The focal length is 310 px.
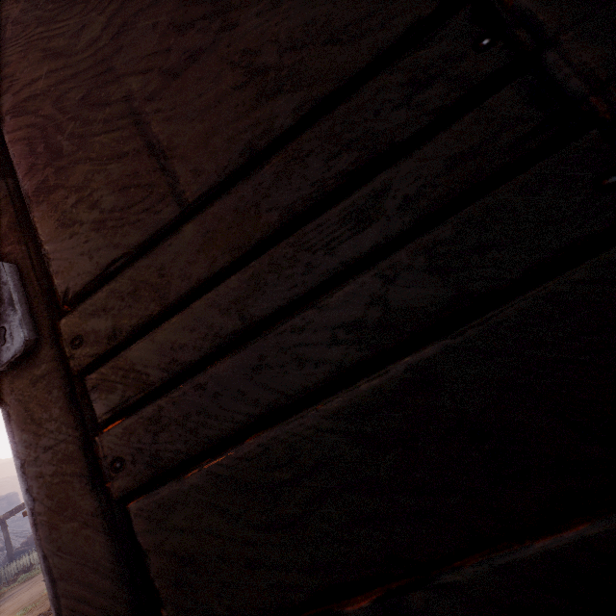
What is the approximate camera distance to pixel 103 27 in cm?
81

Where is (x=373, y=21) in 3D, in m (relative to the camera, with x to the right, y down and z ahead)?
(0.12, -0.54, 0.58)

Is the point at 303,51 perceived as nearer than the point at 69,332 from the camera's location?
Yes

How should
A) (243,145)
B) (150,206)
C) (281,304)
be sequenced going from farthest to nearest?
1. (150,206)
2. (243,145)
3. (281,304)

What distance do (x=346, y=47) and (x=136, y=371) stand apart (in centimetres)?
79

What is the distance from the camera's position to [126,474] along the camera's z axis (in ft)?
2.17

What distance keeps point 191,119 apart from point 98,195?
11.9 inches

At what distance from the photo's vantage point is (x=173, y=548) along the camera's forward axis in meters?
0.61

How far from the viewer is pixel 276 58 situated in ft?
2.09

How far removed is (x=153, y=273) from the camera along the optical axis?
69 cm

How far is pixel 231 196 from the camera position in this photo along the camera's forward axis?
2.10 feet

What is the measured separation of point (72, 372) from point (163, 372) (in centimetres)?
27

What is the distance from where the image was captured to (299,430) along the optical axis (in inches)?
21.8

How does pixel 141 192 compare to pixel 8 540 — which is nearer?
pixel 141 192

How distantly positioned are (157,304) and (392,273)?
500mm

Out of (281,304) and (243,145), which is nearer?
(281,304)

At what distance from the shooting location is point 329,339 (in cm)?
55

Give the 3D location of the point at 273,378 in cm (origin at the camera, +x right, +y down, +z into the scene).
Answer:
(-6, 13, 58)

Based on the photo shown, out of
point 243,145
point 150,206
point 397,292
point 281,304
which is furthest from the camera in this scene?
point 150,206

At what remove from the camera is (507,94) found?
0.50 meters

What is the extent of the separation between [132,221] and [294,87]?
1.52ft

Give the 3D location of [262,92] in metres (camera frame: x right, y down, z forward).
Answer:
(-0.10, -0.45, 0.64)

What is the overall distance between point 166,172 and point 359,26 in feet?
1.61
